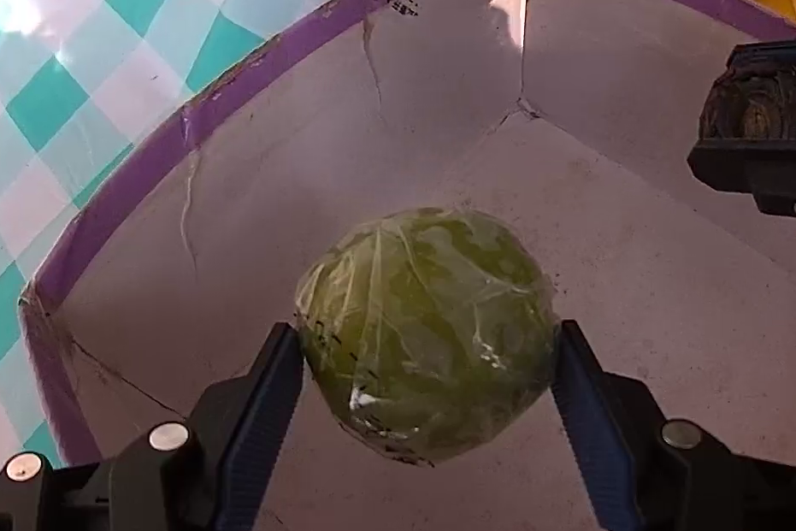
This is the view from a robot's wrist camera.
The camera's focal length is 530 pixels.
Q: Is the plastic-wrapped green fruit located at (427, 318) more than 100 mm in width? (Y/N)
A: N.
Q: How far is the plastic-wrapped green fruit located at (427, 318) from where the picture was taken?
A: 0.095 m.
